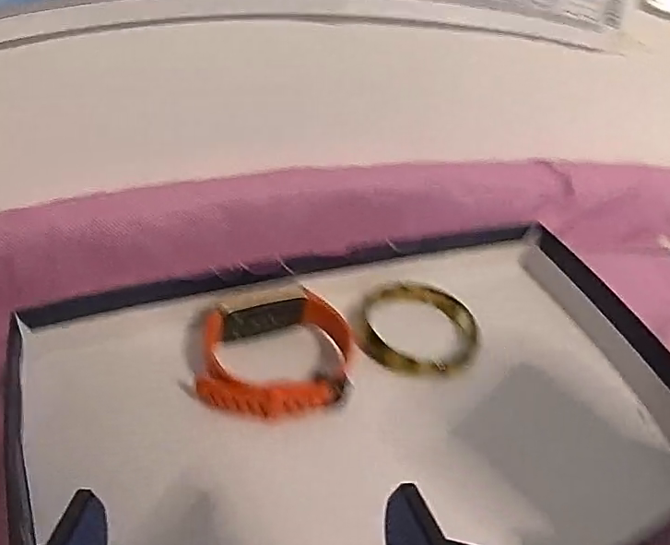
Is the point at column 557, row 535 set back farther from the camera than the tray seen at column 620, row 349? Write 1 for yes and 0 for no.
0
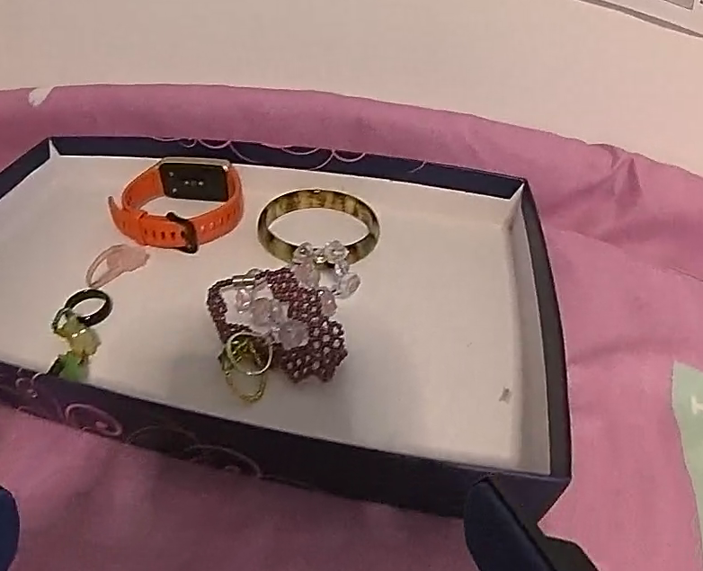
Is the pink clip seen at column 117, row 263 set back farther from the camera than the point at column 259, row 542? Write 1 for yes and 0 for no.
1
